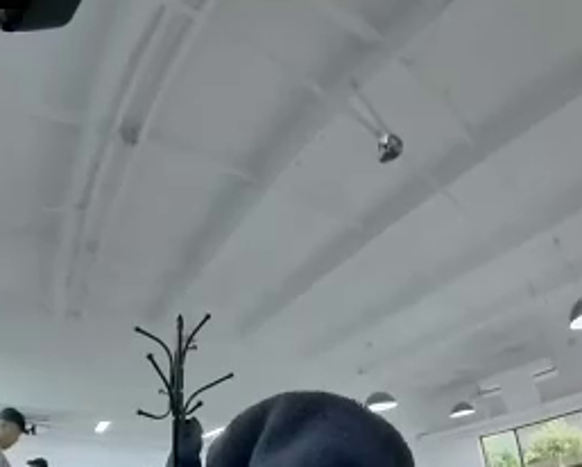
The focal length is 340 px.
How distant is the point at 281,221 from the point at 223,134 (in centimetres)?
134.5

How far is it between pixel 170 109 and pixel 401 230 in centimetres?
316.4

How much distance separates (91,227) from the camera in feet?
12.536

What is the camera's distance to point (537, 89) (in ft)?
11.395

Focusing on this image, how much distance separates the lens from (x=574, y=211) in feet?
14.129

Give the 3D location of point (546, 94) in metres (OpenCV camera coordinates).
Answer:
(2.742, -1.734, 3.498)

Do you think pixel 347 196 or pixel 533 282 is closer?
pixel 347 196

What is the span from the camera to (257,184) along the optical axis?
13.089 feet

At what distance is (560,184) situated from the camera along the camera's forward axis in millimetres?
4167

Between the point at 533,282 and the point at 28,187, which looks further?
the point at 533,282

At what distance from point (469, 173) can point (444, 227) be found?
882 millimetres

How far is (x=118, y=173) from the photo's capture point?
3.446 m

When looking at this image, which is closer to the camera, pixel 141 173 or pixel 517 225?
pixel 141 173

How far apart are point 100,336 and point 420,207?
5.325 m

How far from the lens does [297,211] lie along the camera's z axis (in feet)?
14.526

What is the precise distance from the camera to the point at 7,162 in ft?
10.073

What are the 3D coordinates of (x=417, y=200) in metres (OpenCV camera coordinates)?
(1.571, -0.462, 4.370)
